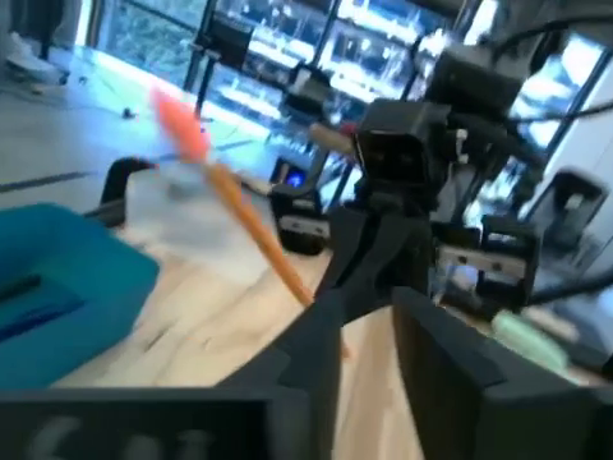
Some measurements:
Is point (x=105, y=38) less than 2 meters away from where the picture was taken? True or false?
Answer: False.
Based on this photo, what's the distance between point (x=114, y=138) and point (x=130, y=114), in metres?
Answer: 0.789 meters.
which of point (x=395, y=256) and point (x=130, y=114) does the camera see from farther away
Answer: Point (x=130, y=114).
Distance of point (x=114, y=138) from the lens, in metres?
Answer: 3.024 meters.
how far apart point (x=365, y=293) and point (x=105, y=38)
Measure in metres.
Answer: 5.187 meters.
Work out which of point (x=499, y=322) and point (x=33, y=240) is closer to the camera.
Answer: Point (x=33, y=240).
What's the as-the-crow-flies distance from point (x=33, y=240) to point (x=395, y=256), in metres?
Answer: 0.312 meters.
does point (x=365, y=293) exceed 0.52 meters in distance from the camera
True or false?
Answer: False.
